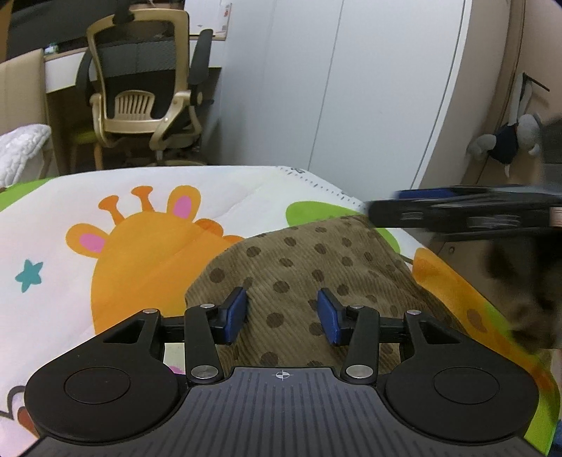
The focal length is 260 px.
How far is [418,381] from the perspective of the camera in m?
0.053

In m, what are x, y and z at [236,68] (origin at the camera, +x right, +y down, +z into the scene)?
(-0.227, -0.797, 1.103)

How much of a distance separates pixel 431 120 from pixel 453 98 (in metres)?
0.086

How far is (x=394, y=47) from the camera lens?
1.724 feet

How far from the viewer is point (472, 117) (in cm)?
62.9

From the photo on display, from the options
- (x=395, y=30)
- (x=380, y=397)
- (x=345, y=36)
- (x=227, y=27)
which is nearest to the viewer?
(x=380, y=397)

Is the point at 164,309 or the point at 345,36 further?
the point at 345,36

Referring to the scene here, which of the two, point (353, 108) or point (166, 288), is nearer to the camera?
point (166, 288)

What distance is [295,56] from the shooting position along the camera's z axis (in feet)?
2.635

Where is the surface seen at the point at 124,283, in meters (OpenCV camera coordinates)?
(-0.152, 0.049, 0.217)

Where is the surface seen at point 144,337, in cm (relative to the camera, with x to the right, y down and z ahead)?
(-4.6, 3.5, 7.3)

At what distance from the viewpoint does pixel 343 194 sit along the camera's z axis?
42.9 cm

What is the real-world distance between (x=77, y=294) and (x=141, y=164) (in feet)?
4.080

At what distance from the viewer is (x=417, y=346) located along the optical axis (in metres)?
0.069

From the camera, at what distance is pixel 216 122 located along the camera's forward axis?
55.16 inches

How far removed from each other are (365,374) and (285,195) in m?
0.333

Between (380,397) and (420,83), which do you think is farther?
(420,83)

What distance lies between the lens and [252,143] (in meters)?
1.183

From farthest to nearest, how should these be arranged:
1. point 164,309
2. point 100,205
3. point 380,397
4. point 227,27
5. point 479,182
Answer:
point 227,27 > point 479,182 > point 100,205 > point 164,309 > point 380,397

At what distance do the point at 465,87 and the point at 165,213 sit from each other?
743 mm

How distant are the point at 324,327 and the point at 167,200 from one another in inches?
10.54

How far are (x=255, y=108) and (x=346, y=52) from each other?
53.5cm

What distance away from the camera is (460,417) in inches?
1.51
